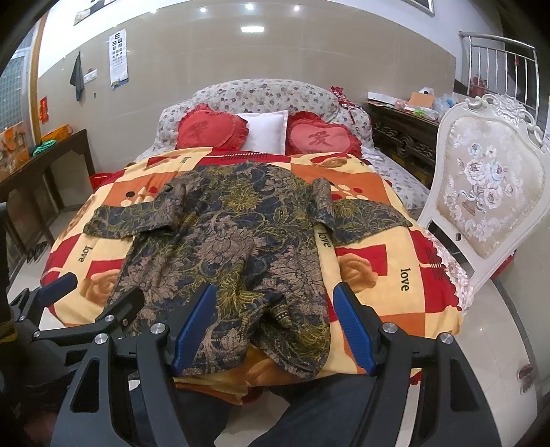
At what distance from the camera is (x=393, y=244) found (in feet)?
1.475

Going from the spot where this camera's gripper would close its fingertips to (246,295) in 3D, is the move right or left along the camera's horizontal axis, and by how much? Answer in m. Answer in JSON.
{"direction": "left", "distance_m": 0.040}

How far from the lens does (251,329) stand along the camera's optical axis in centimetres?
23.0

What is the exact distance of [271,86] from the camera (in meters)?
1.017

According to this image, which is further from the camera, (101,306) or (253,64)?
(253,64)

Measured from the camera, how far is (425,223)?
0.654 metres

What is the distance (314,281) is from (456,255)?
581mm

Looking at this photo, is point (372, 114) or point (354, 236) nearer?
point (354, 236)

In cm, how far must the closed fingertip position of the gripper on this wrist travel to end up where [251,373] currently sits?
17.7

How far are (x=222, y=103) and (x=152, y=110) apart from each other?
0.670 meters

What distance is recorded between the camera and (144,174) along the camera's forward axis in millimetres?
605

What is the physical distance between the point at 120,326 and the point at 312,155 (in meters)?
0.857

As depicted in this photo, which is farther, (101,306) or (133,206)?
(133,206)

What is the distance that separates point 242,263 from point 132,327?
0.216m

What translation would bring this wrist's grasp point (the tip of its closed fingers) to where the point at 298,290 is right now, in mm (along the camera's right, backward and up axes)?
(36, -200, -58)

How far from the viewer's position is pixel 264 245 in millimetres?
403

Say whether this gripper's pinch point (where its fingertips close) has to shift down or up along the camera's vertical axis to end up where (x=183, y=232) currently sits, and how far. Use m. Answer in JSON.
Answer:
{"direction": "up", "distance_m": 0.034}

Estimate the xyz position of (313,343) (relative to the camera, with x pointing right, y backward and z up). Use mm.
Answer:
(49, -245, -146)

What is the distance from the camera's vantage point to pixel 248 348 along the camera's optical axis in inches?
9.49

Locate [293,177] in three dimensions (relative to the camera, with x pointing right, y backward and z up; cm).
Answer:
(5.0, -58.5, 15.2)

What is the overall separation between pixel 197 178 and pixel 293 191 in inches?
10.77

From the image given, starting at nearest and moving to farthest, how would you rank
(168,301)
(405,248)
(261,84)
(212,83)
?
(168,301)
(405,248)
(261,84)
(212,83)

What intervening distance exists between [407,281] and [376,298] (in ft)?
0.274

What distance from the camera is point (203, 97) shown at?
3.341 ft

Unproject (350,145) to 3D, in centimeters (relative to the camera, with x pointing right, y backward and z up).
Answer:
(40.0, -101.6, 45.8)

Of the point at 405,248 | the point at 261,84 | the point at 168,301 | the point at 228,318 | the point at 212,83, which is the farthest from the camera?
the point at 212,83

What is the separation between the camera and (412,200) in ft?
2.405
